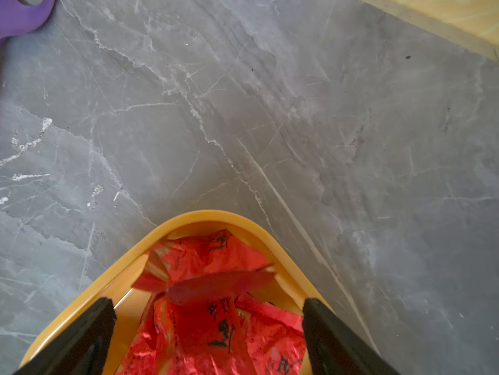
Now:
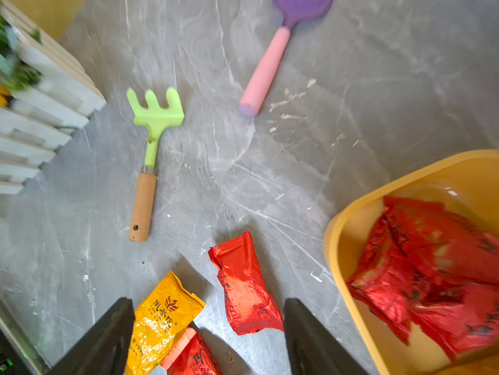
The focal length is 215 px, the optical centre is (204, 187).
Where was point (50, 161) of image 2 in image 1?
out of view
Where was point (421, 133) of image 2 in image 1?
[185, 169]
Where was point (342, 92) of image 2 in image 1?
[88, 131]
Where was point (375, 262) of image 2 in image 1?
out of view
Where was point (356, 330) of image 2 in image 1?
out of view
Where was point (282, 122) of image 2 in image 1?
[15, 187]
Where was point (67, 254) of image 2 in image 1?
out of view
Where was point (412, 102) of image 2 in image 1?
[170, 131]
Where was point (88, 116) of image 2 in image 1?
out of view
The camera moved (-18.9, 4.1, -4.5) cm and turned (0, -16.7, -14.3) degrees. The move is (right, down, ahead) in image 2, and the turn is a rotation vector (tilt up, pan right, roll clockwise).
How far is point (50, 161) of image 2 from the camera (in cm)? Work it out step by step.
Match in image 1: out of view, so can't triangulate
Depth: about 33.0 cm
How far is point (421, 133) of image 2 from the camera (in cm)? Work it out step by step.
Match in image 1: (185, 169)
Lens distortion: small
With the camera's turn undone = (185, 169) rotated by (0, 16.7, 14.3) degrees = (253, 172)
Shift in x = 253 - 421 = -168 px
Pixels from centre = 253 - 204 = 49 px
Depth = (focal length * move right - pixels from centre * move ahead) / shift = (215 * (-18.9) - 49 * (-4.5)) / (-168) = (-4063.5 - (-220.5)) / (-168) = -3843 / (-168) = 22.9 cm
